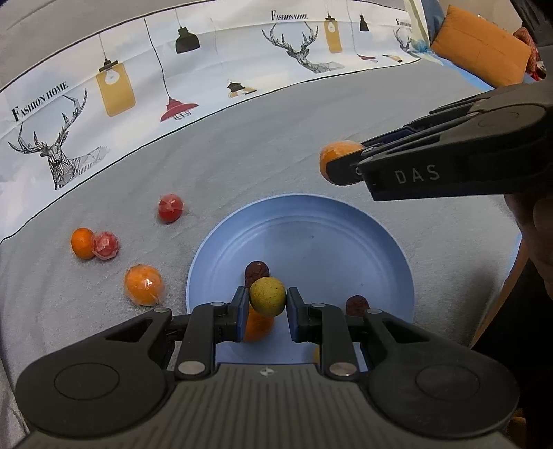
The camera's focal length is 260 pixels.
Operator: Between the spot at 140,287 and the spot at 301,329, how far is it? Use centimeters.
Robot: That's roughly 17.1 cm.
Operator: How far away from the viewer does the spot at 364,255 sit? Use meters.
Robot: It's about 0.250 m away.
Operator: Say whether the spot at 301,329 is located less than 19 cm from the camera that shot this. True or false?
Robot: True
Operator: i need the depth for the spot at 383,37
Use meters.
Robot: Maybe 0.703 m.
